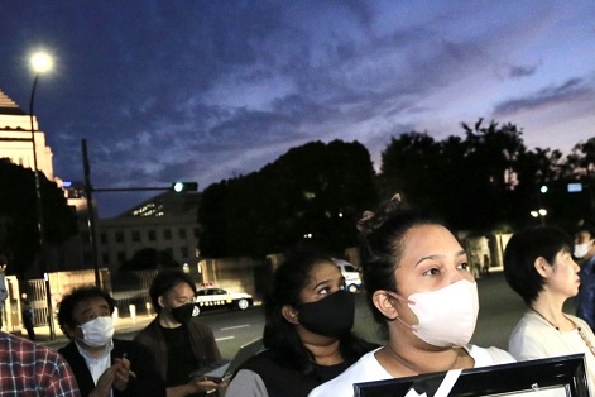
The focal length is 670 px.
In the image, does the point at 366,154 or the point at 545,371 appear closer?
the point at 545,371

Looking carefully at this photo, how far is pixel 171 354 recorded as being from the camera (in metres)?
4.54

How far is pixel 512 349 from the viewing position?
325 centimetres

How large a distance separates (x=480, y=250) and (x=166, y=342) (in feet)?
170

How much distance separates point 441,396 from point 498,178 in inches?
2451

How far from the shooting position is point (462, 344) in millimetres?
1823

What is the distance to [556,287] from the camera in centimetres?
346

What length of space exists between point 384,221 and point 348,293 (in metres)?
1.10

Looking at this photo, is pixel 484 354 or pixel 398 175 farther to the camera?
pixel 398 175

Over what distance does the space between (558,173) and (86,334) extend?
81125 mm

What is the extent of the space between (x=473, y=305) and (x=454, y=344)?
13 centimetres

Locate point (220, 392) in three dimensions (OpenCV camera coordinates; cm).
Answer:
(-51, 130, 442)

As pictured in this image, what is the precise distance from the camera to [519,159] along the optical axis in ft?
203

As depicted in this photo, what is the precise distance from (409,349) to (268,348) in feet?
4.37

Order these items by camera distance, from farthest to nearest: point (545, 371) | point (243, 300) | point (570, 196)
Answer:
1. point (570, 196)
2. point (243, 300)
3. point (545, 371)

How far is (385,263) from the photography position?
6.29 feet

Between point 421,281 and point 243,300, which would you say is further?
point 243,300

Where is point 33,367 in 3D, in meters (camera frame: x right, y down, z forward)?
(-0.86, 0.55, 2.19)

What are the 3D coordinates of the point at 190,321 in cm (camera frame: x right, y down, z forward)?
(-77, 89, 485)

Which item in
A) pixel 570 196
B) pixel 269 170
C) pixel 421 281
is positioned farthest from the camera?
pixel 570 196

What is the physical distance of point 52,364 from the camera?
222 centimetres

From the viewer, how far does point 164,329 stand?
15.2 ft

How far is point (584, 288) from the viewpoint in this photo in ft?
22.8
